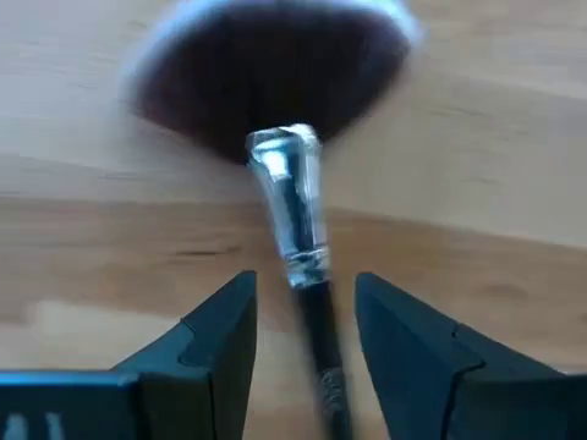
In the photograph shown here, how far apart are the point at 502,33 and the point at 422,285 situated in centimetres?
7.5

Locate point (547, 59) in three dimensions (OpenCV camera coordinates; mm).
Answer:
(69, -44, 111)

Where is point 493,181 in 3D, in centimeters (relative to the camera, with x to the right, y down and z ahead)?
(5.9, -1.1, 11.9)

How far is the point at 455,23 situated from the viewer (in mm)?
107

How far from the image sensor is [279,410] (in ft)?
0.450

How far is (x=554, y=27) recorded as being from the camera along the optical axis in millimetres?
109

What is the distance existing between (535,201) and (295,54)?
0.083m

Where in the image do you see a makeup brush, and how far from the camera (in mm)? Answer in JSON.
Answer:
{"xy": [294, 194], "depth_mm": 106}

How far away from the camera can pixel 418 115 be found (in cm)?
11.3

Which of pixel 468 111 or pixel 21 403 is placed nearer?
pixel 21 403

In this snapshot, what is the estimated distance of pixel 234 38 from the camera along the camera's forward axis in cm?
10.0

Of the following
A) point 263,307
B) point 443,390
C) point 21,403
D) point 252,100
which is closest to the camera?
point 21,403

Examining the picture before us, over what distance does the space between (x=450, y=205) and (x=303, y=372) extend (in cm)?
7.2

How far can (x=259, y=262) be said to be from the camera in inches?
4.82

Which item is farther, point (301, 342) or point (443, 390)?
point (301, 342)

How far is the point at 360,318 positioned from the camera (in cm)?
10.1

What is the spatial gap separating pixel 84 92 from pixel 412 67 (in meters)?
0.090

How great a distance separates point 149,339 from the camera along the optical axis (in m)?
0.128
